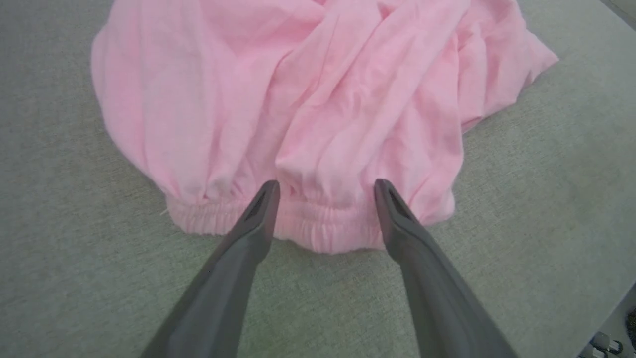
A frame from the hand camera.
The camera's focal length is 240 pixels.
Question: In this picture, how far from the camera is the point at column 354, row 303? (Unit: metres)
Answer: roughly 0.126 m

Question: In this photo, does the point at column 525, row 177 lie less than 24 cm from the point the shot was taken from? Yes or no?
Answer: yes

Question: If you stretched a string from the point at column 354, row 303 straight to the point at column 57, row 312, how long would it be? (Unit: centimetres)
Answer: roughly 14.0 cm

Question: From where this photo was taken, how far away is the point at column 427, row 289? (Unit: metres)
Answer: roughly 0.068 m

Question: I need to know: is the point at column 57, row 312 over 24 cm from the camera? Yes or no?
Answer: no

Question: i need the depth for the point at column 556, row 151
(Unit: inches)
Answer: roughly 7.6 in

